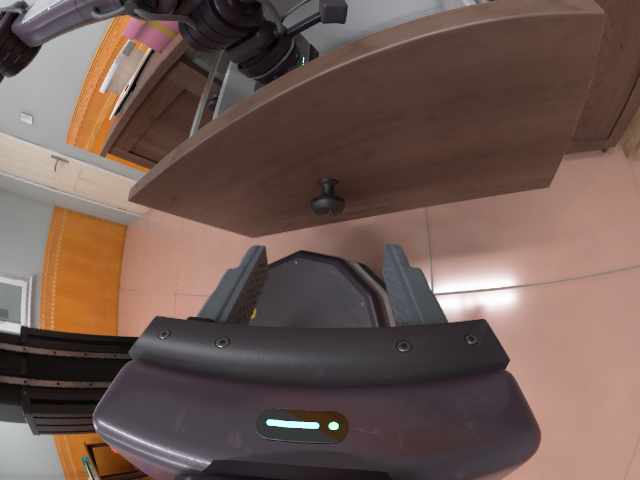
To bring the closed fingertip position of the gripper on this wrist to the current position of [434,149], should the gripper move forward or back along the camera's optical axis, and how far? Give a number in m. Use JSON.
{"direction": "forward", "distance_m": 0.024}

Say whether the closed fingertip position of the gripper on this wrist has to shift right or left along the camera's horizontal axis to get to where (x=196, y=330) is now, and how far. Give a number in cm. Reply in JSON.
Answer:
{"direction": "left", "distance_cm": 4.1}

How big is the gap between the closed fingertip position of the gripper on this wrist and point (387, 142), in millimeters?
97

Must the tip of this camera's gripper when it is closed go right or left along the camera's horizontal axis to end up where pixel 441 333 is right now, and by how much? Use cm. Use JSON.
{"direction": "right", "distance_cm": 3.2}

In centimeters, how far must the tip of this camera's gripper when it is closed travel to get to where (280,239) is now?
103.2

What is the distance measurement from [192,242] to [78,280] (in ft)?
6.275

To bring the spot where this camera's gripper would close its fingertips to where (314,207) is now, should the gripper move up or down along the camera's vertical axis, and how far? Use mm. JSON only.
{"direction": "up", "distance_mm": 41}

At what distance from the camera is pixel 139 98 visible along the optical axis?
16.02 inches

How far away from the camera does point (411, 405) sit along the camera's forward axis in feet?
0.159

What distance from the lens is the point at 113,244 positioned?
2510 mm

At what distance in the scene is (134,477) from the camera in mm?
1187

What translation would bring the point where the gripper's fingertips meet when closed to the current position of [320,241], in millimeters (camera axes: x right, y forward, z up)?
(-1, 894, 6)

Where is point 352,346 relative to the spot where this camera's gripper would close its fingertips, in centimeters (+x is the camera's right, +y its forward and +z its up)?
(0.6, -9.6, -1.7)

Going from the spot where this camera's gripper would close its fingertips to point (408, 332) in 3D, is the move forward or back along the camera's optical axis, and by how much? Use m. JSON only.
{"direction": "back", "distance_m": 0.092}

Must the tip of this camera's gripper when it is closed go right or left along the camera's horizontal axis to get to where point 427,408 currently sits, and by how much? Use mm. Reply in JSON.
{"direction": "right", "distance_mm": 20}

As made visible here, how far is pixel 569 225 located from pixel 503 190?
63.1 centimetres

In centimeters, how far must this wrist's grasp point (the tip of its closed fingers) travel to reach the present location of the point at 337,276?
52.9

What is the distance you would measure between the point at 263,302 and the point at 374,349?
783mm

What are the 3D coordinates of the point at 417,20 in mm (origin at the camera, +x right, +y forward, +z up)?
(48, 96, 108)

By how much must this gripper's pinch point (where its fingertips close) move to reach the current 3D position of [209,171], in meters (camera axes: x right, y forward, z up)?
(-0.104, 0.062, 0.074)
